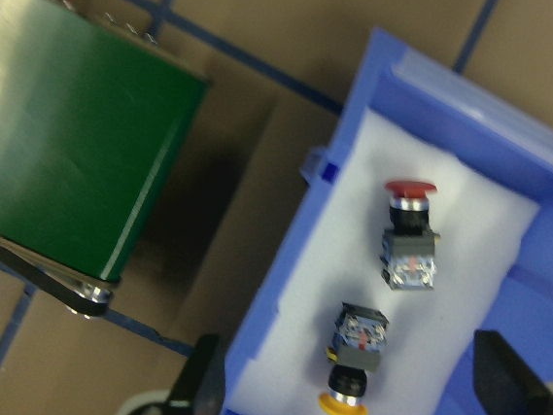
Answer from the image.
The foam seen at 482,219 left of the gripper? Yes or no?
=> no
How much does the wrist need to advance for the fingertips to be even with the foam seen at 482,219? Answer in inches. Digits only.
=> 8.7
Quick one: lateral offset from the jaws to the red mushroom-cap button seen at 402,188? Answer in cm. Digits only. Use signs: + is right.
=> 5.4
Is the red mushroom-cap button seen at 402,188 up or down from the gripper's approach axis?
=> up
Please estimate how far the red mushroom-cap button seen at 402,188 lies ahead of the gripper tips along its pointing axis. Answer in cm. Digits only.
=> 17.9
